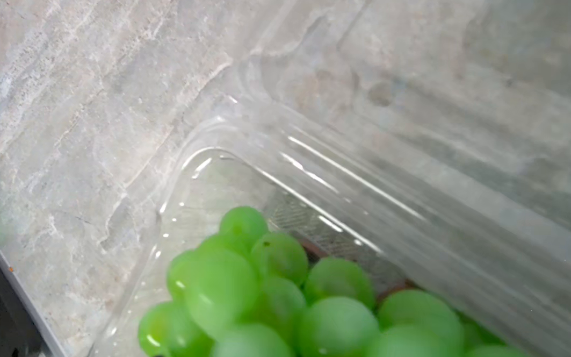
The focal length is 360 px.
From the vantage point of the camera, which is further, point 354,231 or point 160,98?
point 160,98

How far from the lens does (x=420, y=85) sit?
0.136 metres

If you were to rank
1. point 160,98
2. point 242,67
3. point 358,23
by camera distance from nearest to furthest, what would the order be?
1. point 358,23
2. point 242,67
3. point 160,98

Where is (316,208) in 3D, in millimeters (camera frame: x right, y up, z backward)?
(11, -11, -150)

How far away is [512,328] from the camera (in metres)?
0.124

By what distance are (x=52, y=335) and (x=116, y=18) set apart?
7.44 inches

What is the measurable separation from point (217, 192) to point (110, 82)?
0.326 feet

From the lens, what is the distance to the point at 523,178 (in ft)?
0.408

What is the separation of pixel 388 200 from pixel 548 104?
55 mm

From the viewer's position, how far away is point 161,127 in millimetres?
184

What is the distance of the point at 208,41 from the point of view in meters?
0.174

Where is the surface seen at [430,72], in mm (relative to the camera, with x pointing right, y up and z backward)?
(50, 35, -135)

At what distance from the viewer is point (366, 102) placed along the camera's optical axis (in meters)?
0.143

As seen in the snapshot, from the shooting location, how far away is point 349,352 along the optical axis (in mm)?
80

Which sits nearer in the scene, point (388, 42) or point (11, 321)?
point (388, 42)

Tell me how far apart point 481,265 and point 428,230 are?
0.059 feet

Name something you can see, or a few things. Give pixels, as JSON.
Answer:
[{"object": "container", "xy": [384, 204]}]

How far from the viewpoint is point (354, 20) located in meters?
0.146
